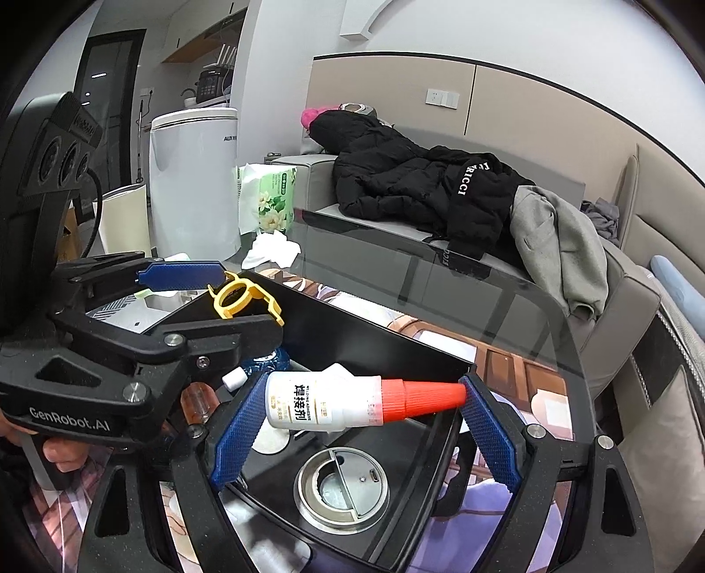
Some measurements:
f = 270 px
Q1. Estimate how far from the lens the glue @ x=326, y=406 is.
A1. Looks like 99mm.

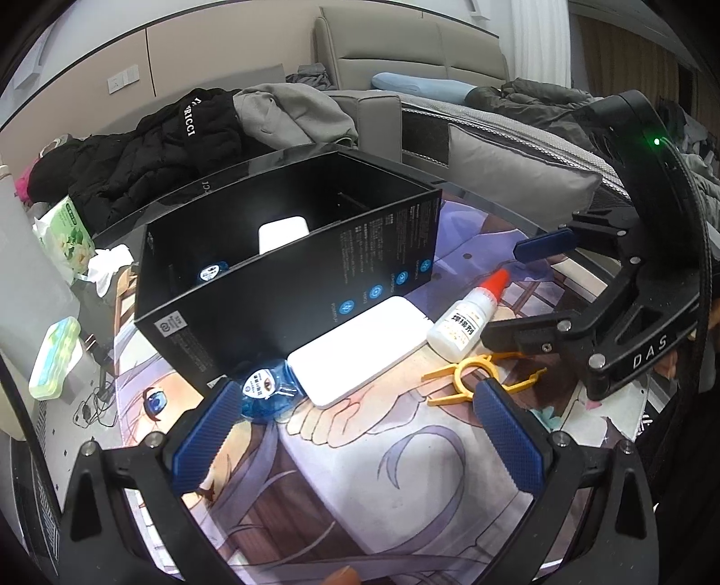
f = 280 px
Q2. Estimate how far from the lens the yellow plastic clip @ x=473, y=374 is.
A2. Looks like 147mm.

